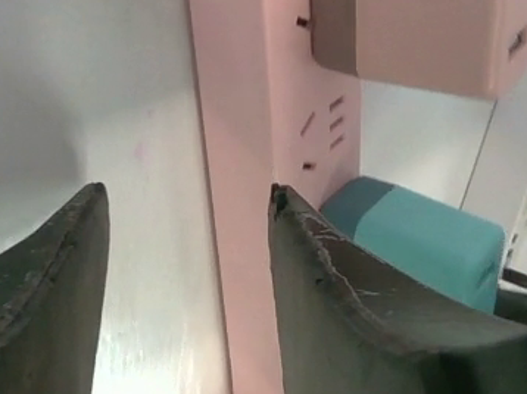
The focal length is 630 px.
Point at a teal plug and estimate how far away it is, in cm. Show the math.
Pixel: (432, 238)
Opposite edges: (330, 200), (499, 272)
Size in pixels = sqrt((499 - 330)^2 + (272 - 200)^2) = 184 px
Actual size ≈ 4.8 cm
Depth = focal length * actual size / size in pixels = 630 * 4.8 / 184 = 16.4 cm
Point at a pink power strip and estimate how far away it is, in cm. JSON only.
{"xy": [280, 105], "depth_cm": 15.4}
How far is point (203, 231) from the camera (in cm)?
19.6
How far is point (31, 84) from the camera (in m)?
0.136
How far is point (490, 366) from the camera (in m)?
0.043
